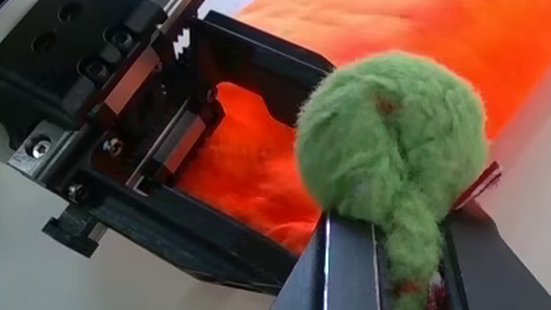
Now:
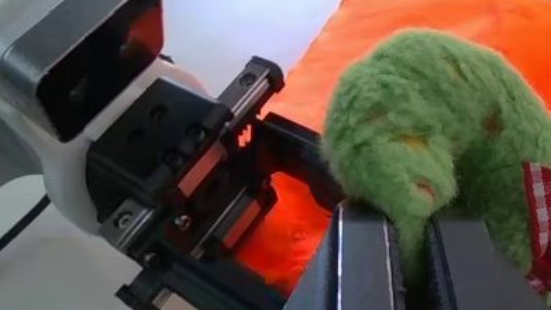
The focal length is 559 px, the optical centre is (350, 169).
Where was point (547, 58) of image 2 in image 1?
out of view
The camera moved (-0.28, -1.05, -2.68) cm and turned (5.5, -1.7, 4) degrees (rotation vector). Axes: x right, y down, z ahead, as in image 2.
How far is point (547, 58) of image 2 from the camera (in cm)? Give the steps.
Same point in image 1: out of view, so can't triangulate
Depth by eye ≈ 24.5 cm
